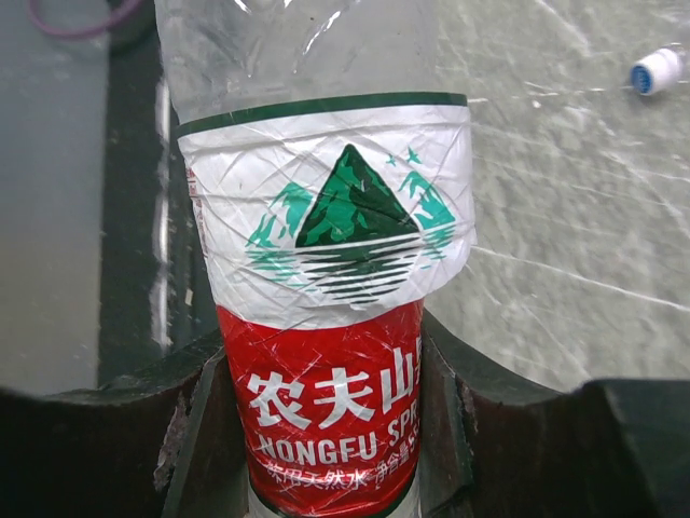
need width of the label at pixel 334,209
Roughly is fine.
Probably around 4 centimeters.

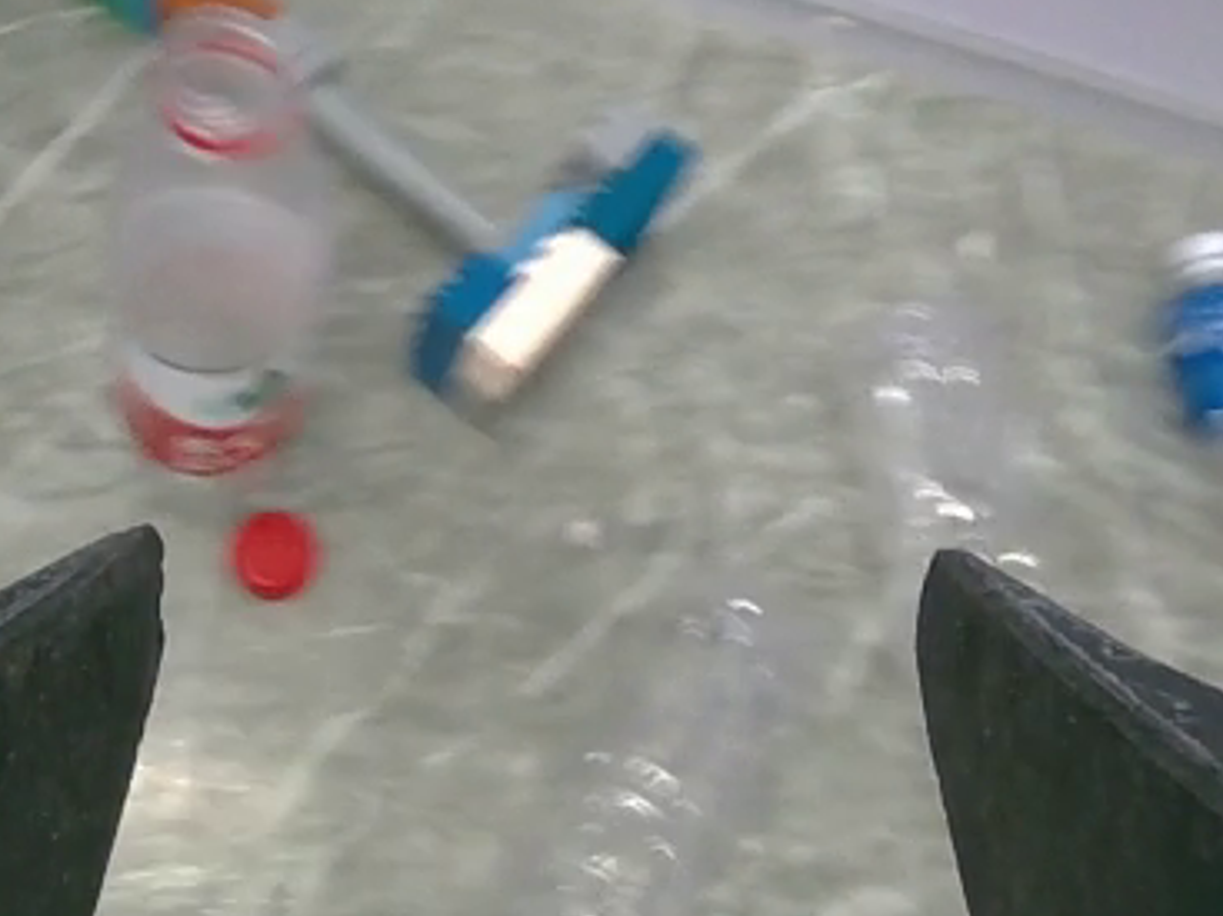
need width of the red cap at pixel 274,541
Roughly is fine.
Probably around 3 centimeters.

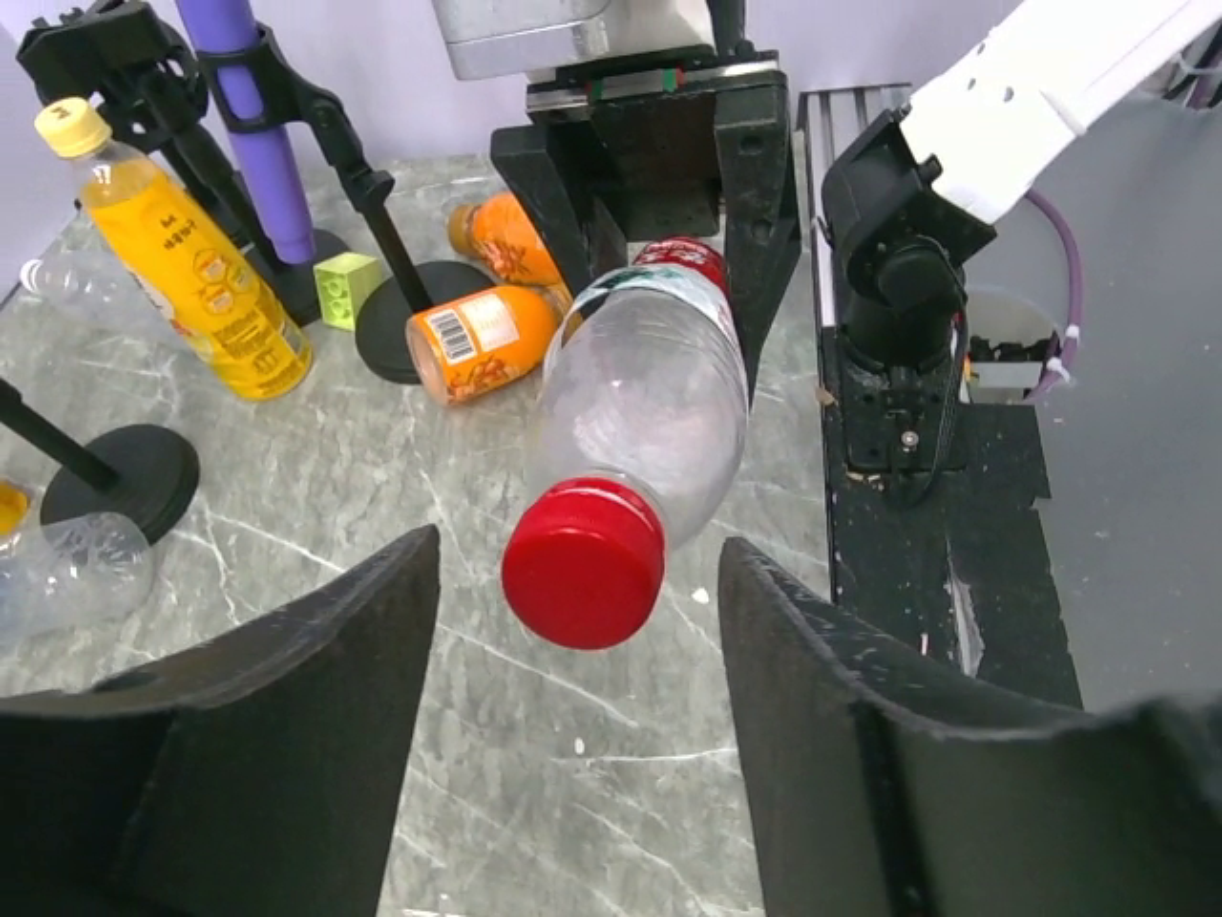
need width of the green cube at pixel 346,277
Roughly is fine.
Probably around 4 centimeters.

